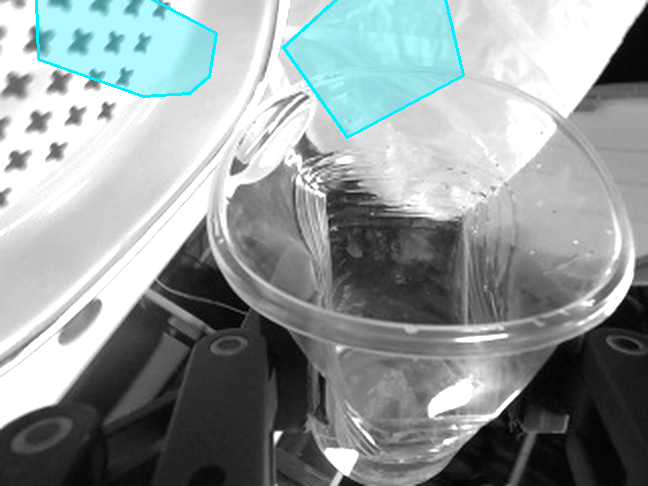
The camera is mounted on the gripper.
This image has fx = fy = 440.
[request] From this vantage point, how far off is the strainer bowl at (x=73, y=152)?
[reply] roughly 141mm
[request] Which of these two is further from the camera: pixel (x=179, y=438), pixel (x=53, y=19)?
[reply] pixel (x=53, y=19)
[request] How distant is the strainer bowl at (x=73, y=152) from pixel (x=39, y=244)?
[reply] roughly 29mm
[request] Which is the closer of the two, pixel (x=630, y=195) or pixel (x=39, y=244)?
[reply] pixel (x=39, y=244)
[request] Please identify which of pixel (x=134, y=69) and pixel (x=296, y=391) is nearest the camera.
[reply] pixel (x=296, y=391)
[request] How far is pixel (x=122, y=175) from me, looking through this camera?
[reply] roughly 149mm
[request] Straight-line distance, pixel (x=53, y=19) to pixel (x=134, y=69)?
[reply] roughly 34mm
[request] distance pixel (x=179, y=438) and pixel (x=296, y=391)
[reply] roughly 30mm
